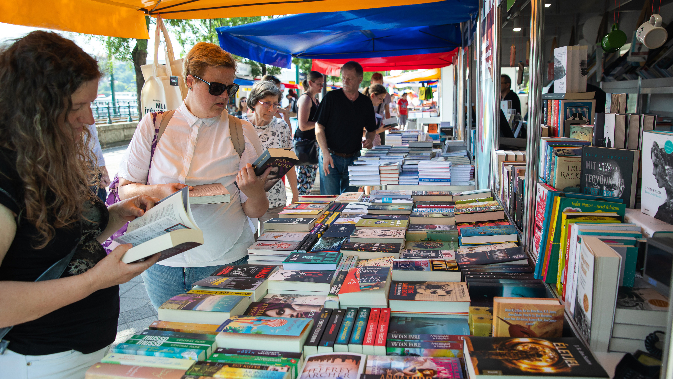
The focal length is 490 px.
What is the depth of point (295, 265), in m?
1.408
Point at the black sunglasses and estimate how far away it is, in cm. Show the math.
Location: (219, 87)
Opposite edges: (192, 75), (237, 91)
Size in pixels = √((237 - 192)² + (91 - 75)²) = 48 px
Physical size ≈ 14.5 cm
Distance = focal length × physical size / size in pixels = 490 × 14.5 / 48 = 148.0 cm
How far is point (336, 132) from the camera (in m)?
3.250
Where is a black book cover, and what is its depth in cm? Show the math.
Location: (532, 357)
Opposite edges: (469, 353), (599, 363)
Size in pixels = √((599 - 469)² + (363 - 353)²) = 130 px
Physical size ≈ 23.7 cm
Distance = focal length × physical size / size in pixels = 490 × 23.7 / 130 = 89.3 cm
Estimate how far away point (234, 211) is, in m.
1.589
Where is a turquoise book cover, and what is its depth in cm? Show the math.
Location: (265, 325)
Opposite edges: (220, 325), (311, 324)
Size in pixels = √((311 - 220)² + (325 - 324)²) = 91 px
Physical size ≈ 19.8 cm
Distance = focal length × physical size / size in pixels = 490 × 19.8 / 91 = 106.6 cm
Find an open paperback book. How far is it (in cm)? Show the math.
Location: (163, 230)
Opposite edges: (122, 257), (191, 213)
Size in pixels = √((191 - 122)² + (257 - 213)²) = 82 px
Physical size ≈ 17.0 cm
Distance = focal length × physical size / size in pixels = 490 × 17.0 / 82 = 101.6 cm
